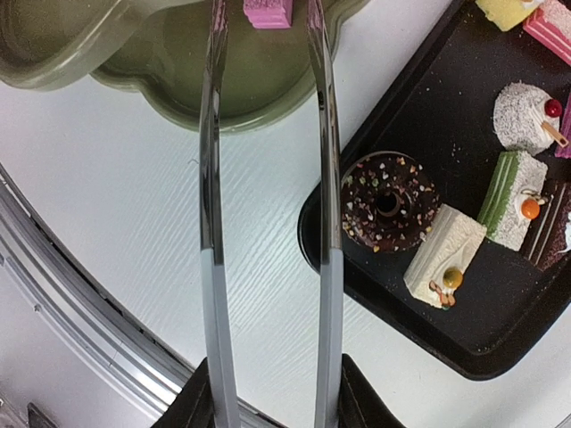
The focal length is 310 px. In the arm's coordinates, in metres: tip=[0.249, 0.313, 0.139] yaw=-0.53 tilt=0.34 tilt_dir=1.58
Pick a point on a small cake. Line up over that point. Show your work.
Small cake: pixel (434, 272)
Going straight down, the gripper lands at: (308, 261)
Error right in the picture ≈ 0.087 m
Error up in the picture ≈ -0.004 m
Picture right, in the arm's axes = (cos(yaw), sin(yaw)) = (cos(-0.53), sin(-0.53)) = (0.863, -0.506)
Picture up, in the arm's axes = (-sin(yaw), cos(yaw)) = (0.506, 0.863)
Move = error right * picture right + error up * picture up = 0.087 * (0.863, -0.506) + (-0.004) * (0.506, 0.863) = (0.073, -0.047) m
Target = tip + move = (0.249, 0.313) + (0.073, -0.047) = (0.322, 0.266) m
Distance to move = sqrt(0.073^2 + (-0.047)^2) = 0.087 m
Lined up already (within 0.02 m)? 0.087 >= 0.02, so no
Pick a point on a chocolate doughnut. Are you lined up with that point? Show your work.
Chocolate doughnut: pixel (389, 198)
Going straight down, the gripper lands at: (308, 261)
Error right in the picture ≈ 0.056 m
Error up in the picture ≈ 0.042 m
Picture right, in the arm's axes = (cos(yaw), sin(yaw)) = (cos(-0.53), sin(-0.53)) = (0.863, -0.506)
Picture up, in the arm's axes = (-sin(yaw), cos(yaw)) = (0.506, 0.863)
Move = error right * picture right + error up * picture up = 0.056 * (0.863, -0.506) + 0.042 * (0.506, 0.863) = (0.070, 0.008) m
Target = tip + move = (0.249, 0.313) + (0.070, 0.008) = (0.319, 0.321) m
Distance to move = sqrt(0.070^2 + 0.008^2) = 0.070 m
Lined up (within 0.02 m)? 0.070 >= 0.02, so no
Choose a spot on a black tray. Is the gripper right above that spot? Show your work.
Black tray: pixel (433, 116)
Going straight down, the gripper lands at: (308, 261)
Error right in the picture ≈ 0.091 m
Error up in the picture ≈ 0.101 m
Picture right, in the arm's axes = (cos(yaw), sin(yaw)) = (cos(-0.53), sin(-0.53)) = (0.863, -0.506)
Picture up, in the arm's axes = (-sin(yaw), cos(yaw)) = (0.506, 0.863)
Move = error right * picture right + error up * picture up = 0.091 * (0.863, -0.506) + 0.101 * (0.506, 0.863) = (0.130, 0.041) m
Target = tip + move = (0.249, 0.313) + (0.130, 0.041) = (0.379, 0.354) m
Distance to move = sqrt(0.130^2 + 0.041^2) = 0.136 m
Lined up (within 0.02 m)? 0.136 >= 0.02, so no
